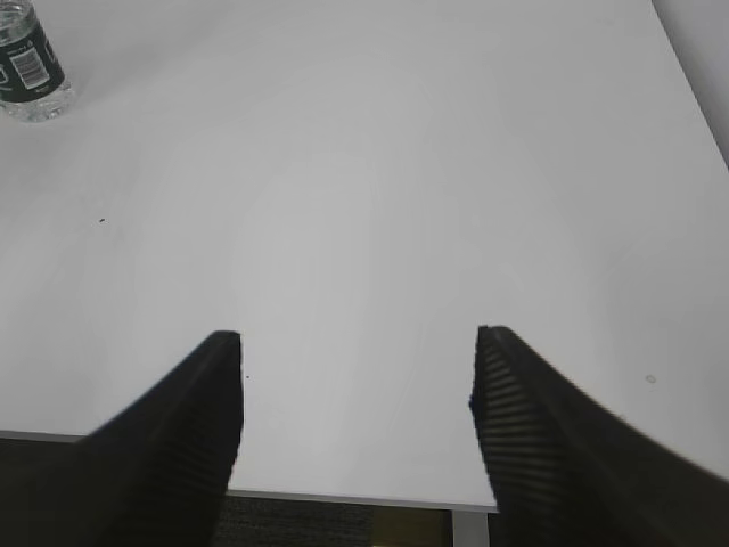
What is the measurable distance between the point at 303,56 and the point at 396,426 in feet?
1.148

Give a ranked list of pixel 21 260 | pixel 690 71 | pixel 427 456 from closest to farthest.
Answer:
1. pixel 427 456
2. pixel 21 260
3. pixel 690 71

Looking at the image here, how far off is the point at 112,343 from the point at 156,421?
27.4 centimetres

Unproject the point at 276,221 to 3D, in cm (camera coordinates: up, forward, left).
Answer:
(2.1, 38.7, 6.3)

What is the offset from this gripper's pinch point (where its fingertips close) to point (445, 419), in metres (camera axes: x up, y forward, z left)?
(-0.066, 0.186, -0.044)

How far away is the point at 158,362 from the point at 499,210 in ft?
0.802

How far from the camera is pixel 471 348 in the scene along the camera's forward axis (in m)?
0.332

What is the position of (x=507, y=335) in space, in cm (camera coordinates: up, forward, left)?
(-1.7, 11.2, -2.8)

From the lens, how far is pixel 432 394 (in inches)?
12.39

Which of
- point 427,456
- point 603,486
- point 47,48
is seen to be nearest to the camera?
point 603,486

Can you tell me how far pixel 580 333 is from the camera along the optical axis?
1.112ft

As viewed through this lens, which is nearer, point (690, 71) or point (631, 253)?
point (631, 253)

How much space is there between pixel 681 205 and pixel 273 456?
33.2 cm

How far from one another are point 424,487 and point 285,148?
265 millimetres

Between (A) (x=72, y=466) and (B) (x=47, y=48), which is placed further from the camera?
(B) (x=47, y=48)

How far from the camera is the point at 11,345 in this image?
322mm

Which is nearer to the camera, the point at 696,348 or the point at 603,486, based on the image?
the point at 603,486

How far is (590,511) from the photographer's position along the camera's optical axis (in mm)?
66

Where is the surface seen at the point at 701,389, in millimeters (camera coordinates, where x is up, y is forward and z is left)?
(-78, 320, -189)

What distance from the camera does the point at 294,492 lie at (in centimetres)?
28.3

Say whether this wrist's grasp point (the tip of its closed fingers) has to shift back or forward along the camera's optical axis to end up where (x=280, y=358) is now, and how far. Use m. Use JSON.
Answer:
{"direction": "forward", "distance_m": 0.204}

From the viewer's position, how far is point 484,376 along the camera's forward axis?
111mm

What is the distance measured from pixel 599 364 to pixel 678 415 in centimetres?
4.7

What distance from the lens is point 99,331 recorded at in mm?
332

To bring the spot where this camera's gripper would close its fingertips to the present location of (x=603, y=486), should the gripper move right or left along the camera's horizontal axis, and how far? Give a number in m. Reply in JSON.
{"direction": "right", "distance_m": 0.029}

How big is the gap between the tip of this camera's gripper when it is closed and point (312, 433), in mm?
195

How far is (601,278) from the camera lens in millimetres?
365
